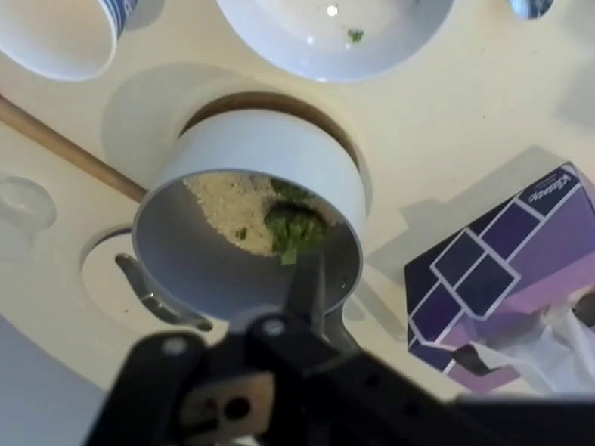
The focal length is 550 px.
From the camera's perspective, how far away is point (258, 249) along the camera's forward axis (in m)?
0.617

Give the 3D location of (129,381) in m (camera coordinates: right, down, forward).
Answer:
(-0.029, 0.027, 0.102)

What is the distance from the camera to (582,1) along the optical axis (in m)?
0.424

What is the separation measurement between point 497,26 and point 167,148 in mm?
335

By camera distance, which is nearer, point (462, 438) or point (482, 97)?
point (462, 438)

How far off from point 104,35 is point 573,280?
16.55 inches

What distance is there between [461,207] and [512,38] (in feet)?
0.636

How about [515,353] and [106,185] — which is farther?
[106,185]

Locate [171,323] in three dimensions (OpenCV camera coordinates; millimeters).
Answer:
(-158, 129, 740)

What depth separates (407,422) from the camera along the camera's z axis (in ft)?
0.264

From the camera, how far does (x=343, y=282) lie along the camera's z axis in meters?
0.522

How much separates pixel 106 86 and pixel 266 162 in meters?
0.192

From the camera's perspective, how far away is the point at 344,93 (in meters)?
0.507

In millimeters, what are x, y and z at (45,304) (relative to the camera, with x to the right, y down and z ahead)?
(-323, 105, 771)

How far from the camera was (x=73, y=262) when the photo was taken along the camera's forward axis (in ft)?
2.323

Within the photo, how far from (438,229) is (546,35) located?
238mm

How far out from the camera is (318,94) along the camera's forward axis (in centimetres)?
51.1

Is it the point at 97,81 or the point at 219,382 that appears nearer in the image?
the point at 219,382

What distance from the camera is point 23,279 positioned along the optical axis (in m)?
0.741

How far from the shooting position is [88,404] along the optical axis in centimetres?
163.5

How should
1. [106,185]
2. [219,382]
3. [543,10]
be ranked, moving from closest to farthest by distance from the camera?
[219,382]
[543,10]
[106,185]

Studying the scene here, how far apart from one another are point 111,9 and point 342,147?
23.4 centimetres

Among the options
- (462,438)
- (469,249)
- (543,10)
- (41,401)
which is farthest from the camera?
(41,401)
